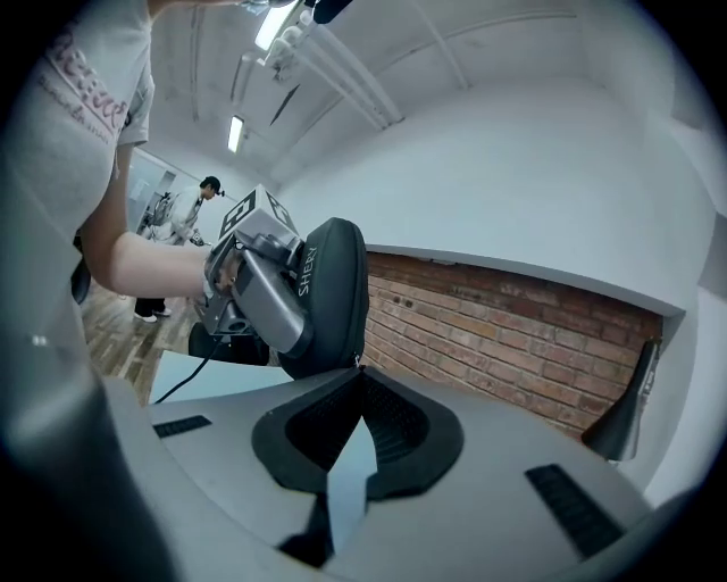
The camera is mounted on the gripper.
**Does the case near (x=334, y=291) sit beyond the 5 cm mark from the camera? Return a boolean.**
true

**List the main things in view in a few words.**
Black SHERY case, gripper, two people, brick wall, black lamp, ceiling lights

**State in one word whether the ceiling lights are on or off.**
On

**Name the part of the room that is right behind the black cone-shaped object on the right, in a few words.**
The brick wall

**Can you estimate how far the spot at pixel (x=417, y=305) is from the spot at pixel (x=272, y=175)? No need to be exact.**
about 449 cm

